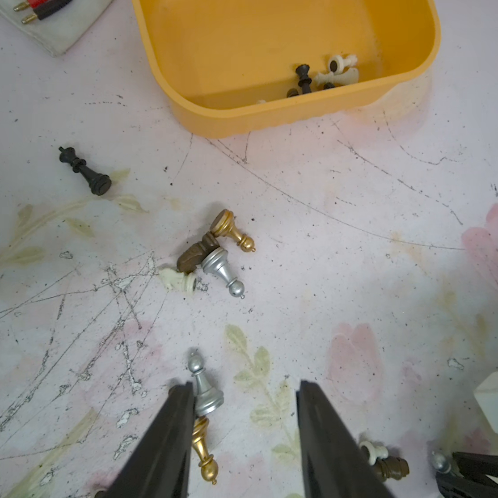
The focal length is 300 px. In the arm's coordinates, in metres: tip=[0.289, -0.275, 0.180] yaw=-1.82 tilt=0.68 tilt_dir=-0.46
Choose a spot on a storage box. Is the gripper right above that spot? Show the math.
Storage box: at (241, 31)
Going straight down, the gripper lands at: (215, 335)
Error right in the image ~ 0.020 m
Error up in the image ~ 0.265 m
Image right, in the arm's axes = (cos(yaw), sin(yaw)) = (cos(-1.82), sin(-1.82)) = (-0.247, -0.969)
Image up, in the arm's axes = (-sin(yaw), cos(yaw)) = (0.969, -0.247)
Move = error right * image right + error up * image up = 0.020 * (-0.247, -0.969) + 0.265 * (0.969, -0.247) = (0.252, -0.085) m
Target = tip + move = (0.289, -0.275) + (0.252, -0.085) = (0.541, -0.360) m
Distance to move = sqrt(0.252**2 + (-0.085)**2) = 0.266 m
Lined up (within 0.02 m)? 0.266 >= 0.02, so no
